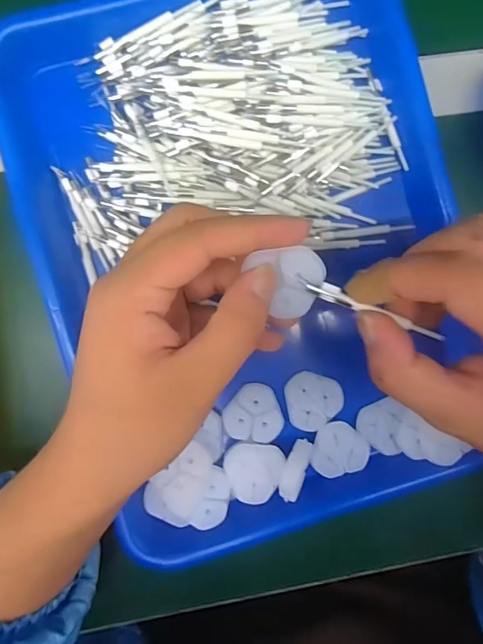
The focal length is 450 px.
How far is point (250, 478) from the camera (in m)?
0.27
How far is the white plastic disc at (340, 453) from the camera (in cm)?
28.6
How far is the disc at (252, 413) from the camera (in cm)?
28.2
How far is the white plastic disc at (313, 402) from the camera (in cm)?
28.5
